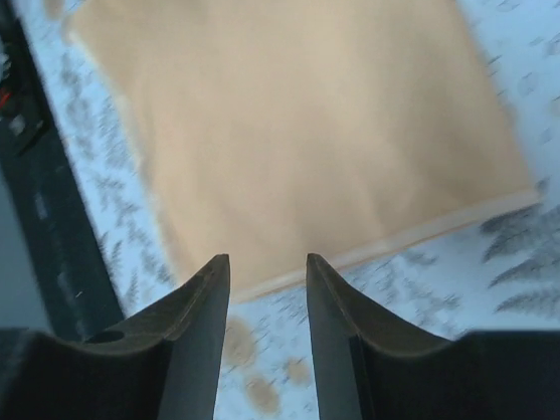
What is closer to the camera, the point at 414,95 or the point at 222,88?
the point at 414,95

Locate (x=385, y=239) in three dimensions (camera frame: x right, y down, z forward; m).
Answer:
(0.059, 0.017, 0.223)

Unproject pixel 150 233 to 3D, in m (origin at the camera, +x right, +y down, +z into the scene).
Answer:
(-0.108, 0.020, 0.325)

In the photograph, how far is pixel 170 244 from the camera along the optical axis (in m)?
0.314

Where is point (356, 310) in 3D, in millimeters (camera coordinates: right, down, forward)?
(17, 23, 90)

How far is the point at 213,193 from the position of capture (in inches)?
11.18

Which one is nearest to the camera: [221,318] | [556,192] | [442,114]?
[221,318]

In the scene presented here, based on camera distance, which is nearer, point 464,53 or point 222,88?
point 464,53

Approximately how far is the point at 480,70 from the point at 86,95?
1.045ft

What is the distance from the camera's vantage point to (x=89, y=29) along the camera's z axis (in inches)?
12.16

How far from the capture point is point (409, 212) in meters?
0.216

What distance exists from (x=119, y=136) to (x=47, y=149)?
0.116 metres

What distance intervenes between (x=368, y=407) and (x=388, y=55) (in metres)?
0.199

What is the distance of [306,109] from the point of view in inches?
9.49

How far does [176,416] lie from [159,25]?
0.990ft

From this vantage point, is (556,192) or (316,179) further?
(316,179)

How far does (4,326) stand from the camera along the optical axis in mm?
474

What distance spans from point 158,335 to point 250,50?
0.738 ft

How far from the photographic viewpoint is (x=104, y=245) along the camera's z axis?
0.358 meters

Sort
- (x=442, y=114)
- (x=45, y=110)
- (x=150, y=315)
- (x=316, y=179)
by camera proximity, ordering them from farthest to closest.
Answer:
1. (x=45, y=110)
2. (x=316, y=179)
3. (x=442, y=114)
4. (x=150, y=315)

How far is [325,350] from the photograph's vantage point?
0.098m

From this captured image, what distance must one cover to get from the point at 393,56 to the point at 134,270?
26.3 cm

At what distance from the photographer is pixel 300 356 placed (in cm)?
26.1
